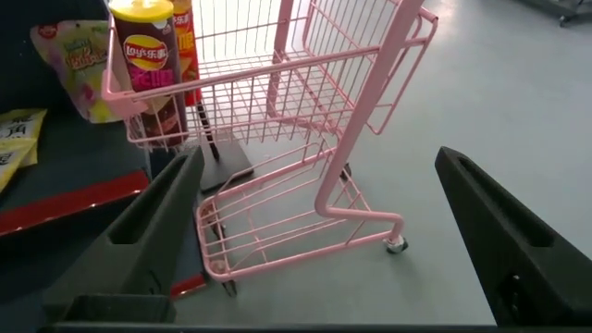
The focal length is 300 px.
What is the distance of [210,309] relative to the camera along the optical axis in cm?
90.2

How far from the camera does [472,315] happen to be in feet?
3.028

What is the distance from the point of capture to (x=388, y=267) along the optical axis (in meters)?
1.020

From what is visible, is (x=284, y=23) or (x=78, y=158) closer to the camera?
(x=78, y=158)

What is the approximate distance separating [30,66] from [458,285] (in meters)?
1.295

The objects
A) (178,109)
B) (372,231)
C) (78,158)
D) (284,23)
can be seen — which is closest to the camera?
(178,109)

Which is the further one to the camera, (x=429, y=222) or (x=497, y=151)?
(x=497, y=151)

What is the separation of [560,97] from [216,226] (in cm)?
188.8

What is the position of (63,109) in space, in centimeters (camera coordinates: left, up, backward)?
(53.6, 13.4, -70.2)

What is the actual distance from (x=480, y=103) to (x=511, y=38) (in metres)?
0.889

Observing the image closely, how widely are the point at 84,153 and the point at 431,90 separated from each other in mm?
1595

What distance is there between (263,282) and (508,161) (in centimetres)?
117.8

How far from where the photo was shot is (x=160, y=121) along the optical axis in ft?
1.430

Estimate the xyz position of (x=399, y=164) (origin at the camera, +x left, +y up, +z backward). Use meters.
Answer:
(-0.449, 0.013, -1.302)

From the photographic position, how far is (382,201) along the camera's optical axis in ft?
3.896

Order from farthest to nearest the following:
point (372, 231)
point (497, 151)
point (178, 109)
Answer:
point (497, 151) → point (372, 231) → point (178, 109)

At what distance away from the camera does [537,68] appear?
1.807 m

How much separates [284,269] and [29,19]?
2.918 ft

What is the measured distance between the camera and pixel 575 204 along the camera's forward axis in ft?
3.923

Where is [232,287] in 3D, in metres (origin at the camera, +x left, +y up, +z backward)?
(0.185, -0.359, -0.909)

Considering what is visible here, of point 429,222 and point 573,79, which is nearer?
point 429,222

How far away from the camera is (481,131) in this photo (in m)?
1.447

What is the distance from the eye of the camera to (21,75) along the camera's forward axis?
652mm
